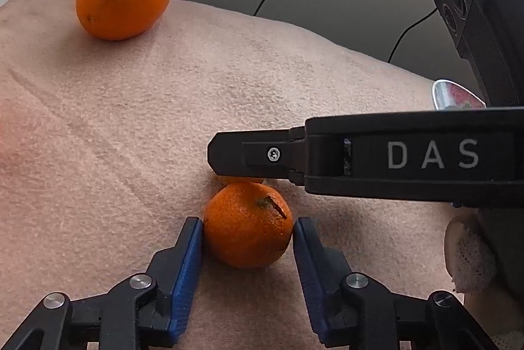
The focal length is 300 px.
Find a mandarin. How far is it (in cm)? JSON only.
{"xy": [248, 231], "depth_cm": 10.5}
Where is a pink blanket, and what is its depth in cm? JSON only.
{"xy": [327, 97], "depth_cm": 21.5}
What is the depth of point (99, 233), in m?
0.108
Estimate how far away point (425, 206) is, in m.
0.175
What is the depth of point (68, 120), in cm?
13.7
